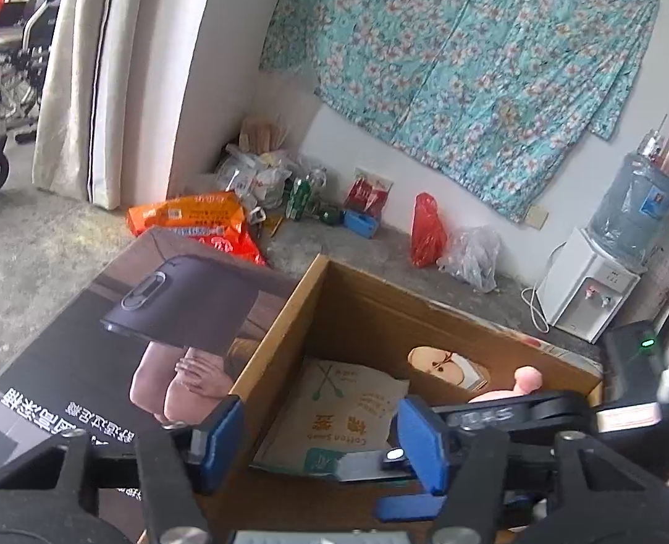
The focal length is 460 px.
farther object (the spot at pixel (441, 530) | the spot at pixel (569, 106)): the spot at pixel (569, 106)
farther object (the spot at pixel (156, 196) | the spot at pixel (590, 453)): the spot at pixel (156, 196)
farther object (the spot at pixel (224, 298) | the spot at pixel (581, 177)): the spot at pixel (581, 177)
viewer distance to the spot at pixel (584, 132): 1.58 m
